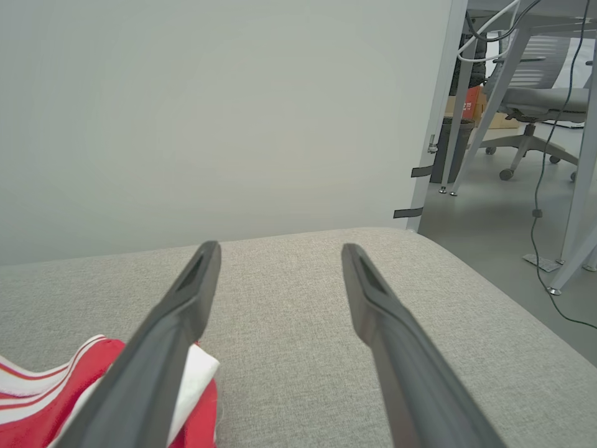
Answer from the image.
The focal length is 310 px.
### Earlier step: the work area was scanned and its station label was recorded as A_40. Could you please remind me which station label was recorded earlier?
A_40

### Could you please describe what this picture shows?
Two dark gripper fingers reach over a light speckled surface with a red and white item at the lower left, a plain white panel behind it, and an office chair and desk legs in the background on the right.

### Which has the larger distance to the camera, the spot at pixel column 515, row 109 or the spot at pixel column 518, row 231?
The spot at pixel column 515, row 109

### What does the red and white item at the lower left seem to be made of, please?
It looks like fabric.

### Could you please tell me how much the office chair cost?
I'm sorry, but the chair's price can't be told from a photo.

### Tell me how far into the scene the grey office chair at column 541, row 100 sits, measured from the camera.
About 159.5 centimetres

